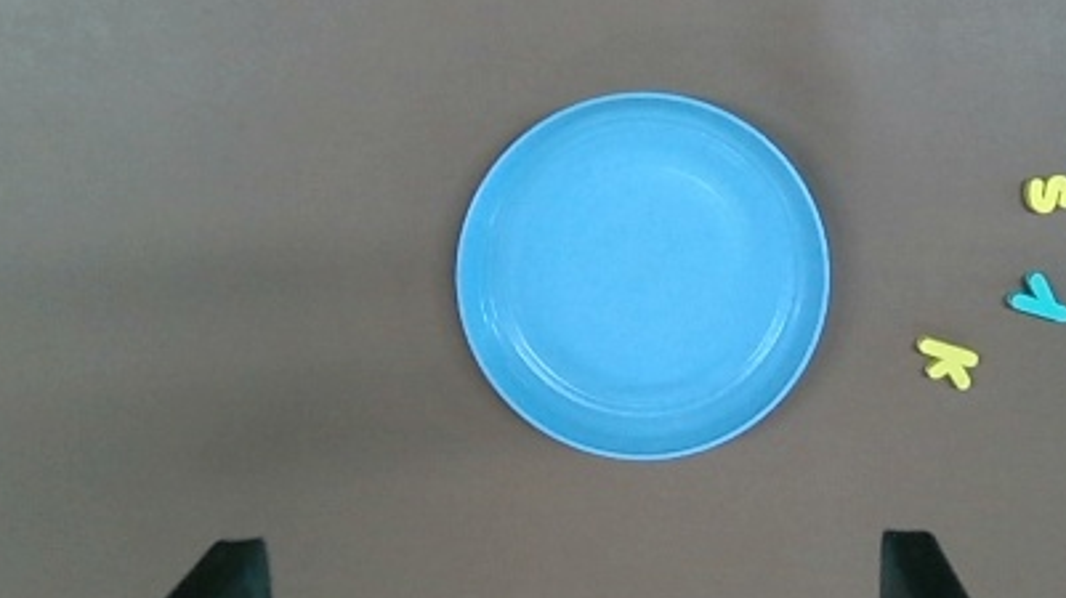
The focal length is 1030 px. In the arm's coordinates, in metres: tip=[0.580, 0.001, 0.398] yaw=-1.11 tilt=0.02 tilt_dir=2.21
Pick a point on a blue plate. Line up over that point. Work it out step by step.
Blue plate: pixel (641, 267)
Spot straight below the gripper: (640, 213)
Gap right in the image ~ 0.000 m
Gap up in the image ~ -0.029 m
Image right, in the arm's axes = (cos(yaw), sin(yaw)) = (cos(-1.11), sin(-1.11)) = (0.445, -0.896)
Image up, in the arm's axes = (-sin(yaw), cos(yaw)) = (0.896, 0.445)
Move = gap right * image right + gap up * image up = 0.000 * (0.445, -0.896) + (-0.029) * (0.896, 0.445) = (-0.026, -0.013) m
Goal = tip + move = (0.580, 0.001) + (-0.026, -0.013) = (0.554, -0.012) m
Distance to move = sqrt((-0.026)**2 + (-0.013)**2) = 0.029 m
Lined up to begin with (within 0.02 m)? 0.029 >= 0.02, so no
